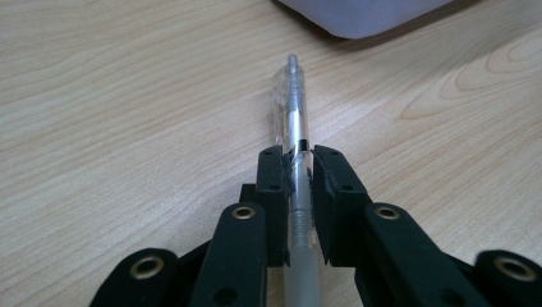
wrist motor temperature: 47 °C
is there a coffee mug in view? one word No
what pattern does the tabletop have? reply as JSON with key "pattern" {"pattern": "wood grain"}
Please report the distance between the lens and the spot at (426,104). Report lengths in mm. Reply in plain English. Depth: 154 millimetres.
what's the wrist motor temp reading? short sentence The wrist motor temperature reads 47 °C.
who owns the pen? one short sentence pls I can't tell who owns the pen from the photo.
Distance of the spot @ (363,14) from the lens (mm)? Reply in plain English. Looks like 149 millimetres.
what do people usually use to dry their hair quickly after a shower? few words A hair dryer
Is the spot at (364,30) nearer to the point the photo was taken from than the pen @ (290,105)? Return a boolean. False
